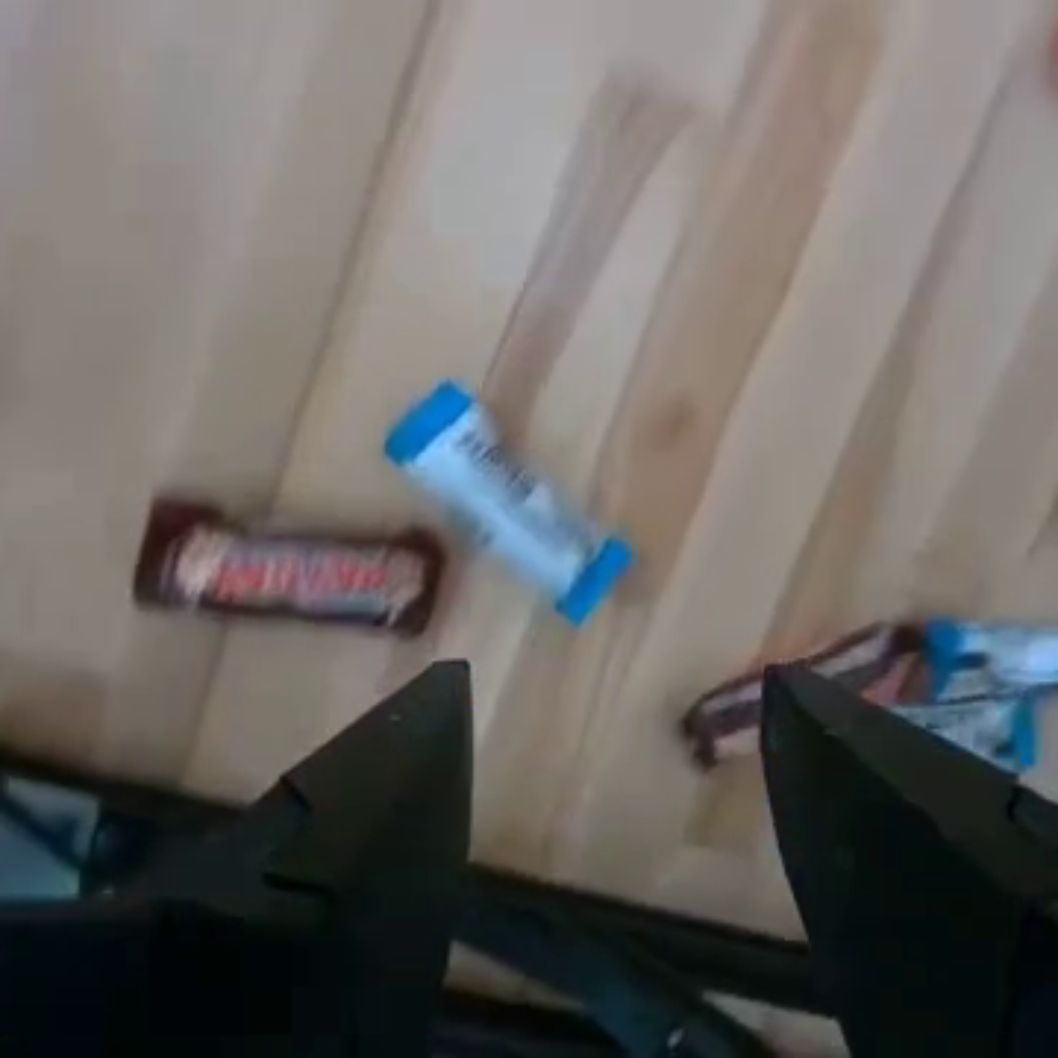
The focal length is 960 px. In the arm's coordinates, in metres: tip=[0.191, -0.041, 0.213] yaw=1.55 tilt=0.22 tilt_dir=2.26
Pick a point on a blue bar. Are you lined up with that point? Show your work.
Blue bar: pixel (504, 506)
Going straight down, the gripper lands at: (462, 471)
Offset right in the picture ~ 0.013 m
Offset up in the picture ~ -0.012 m
Picture right, in the arm's axes = (cos(yaw), sin(yaw)) = (cos(1.55), sin(1.55)) = (0.021, 1.000)
Picture up, in the arm's axes = (-sin(yaw), cos(yaw)) = (-1.000, 0.021)
Move = offset right * picture right + offset up * picture up = 0.013 * (0.021, 1.000) + (-0.012) * (-1.000, 0.021) = (0.012, 0.013) m
Goal = tip + move = (0.191, -0.041) + (0.012, 0.013) = (0.203, -0.028) m
Distance to move = sqrt(0.012**2 + 0.013**2) = 0.018 m
Lined up (within 0.02 m)? 0.018 < 0.02, so yes
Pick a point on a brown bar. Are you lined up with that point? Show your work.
Brown bar: pixel (292, 571)
Going straight down, the gripper lands at: (462, 471)
Offset right in the picture ~ -0.054 m
Offset up in the picture ~ -0.030 m
Picture right, in the arm's axes = (cos(yaw), sin(yaw)) = (cos(1.55), sin(1.55)) = (0.021, 1.000)
Picture up, in the arm's axes = (-sin(yaw), cos(yaw)) = (-1.000, 0.021)
Move = offset right * picture right + offset up * picture up = -0.054 * (0.021, 1.000) + (-0.030) * (-1.000, 0.021) = (0.029, -0.055) m
Goal = tip + move = (0.191, -0.041) + (0.029, -0.055) = (0.220, -0.096) m
Distance to move = sqrt(0.029**2 + (-0.055)**2) = 0.062 m
Lined up (within 0.02 m)? 0.062 >= 0.02, so no
